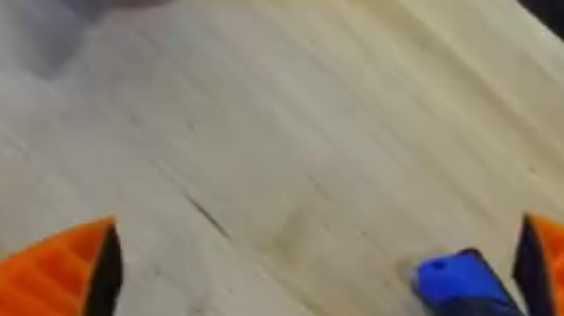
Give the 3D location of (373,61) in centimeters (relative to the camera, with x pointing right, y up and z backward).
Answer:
(6.3, 6.6, -53.7)

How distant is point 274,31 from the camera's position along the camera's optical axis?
525 millimetres

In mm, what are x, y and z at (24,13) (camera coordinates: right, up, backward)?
(-152, 85, -476)

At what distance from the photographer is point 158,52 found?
489mm

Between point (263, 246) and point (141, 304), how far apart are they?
0.077 meters

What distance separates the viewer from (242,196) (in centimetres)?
45.6

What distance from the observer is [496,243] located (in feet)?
1.607

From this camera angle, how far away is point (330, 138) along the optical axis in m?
0.494

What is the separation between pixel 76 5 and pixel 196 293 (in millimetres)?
197

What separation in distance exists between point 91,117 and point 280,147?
0.369ft

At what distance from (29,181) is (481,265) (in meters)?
0.253

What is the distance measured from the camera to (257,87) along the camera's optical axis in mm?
498

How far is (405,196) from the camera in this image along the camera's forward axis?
0.488 meters

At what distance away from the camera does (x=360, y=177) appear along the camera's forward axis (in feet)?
1.593

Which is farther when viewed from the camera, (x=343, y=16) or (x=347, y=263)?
(x=343, y=16)

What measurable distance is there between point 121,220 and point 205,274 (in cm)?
5.4

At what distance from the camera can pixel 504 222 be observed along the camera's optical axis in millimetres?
500

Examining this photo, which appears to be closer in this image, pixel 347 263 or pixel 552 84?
pixel 347 263

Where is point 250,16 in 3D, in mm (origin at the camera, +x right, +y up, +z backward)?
(-20, 94, -525)

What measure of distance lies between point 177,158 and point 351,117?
0.120m

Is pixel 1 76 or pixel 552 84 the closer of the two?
pixel 1 76
